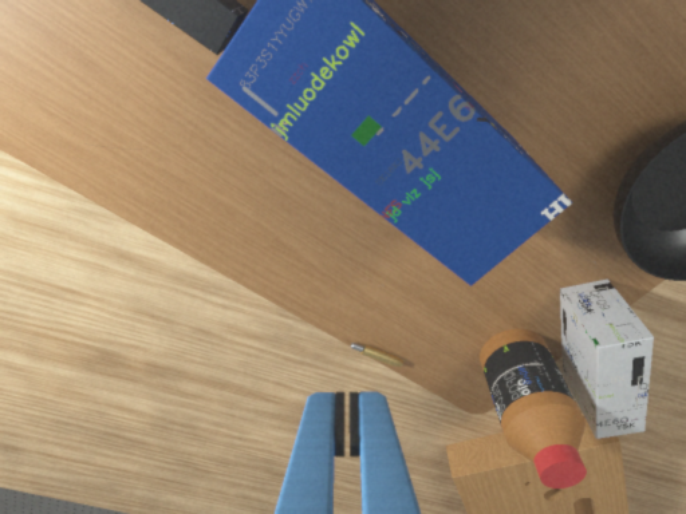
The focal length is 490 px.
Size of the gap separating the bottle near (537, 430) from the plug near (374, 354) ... 3 inches
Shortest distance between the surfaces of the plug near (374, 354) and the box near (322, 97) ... 5 inches
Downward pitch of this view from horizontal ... 58°
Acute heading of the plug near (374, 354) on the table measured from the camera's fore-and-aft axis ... 64°
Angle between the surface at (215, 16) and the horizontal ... 0°
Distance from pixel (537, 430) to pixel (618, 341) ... 3 inches
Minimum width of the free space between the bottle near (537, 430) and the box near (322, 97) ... 5 inches
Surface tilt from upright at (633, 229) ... 54°
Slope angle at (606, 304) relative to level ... 90°
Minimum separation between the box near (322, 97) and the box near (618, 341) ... 5 inches
